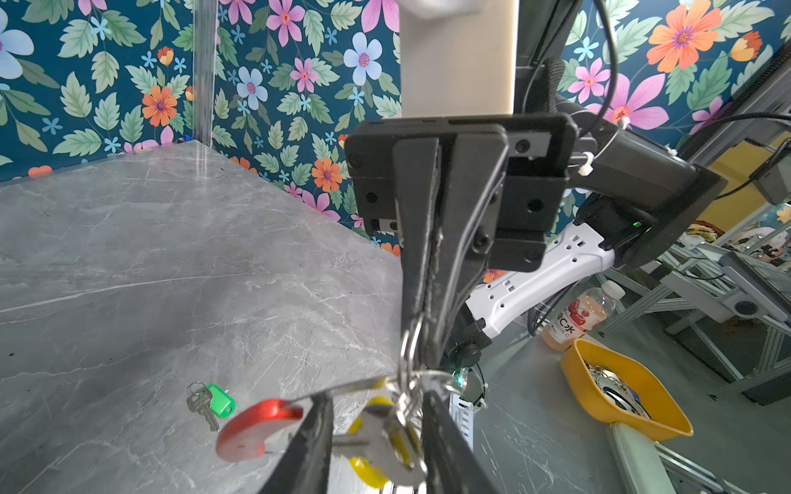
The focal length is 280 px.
Operator: How far off is the green-tagged key from whoever took this picture? (Unit: cm) A rough figure will do. Use a full sentence.
Robot: From the lens, the green-tagged key is about 34 cm away.
Operator: Which way is the green-tagged key from the fingertips, left or right, and how far? (Unit: cm) A rough figure will do. Use a full sentence.
Robot: The arm's lateral step to align the jaws with the green-tagged key is 19 cm to the left.
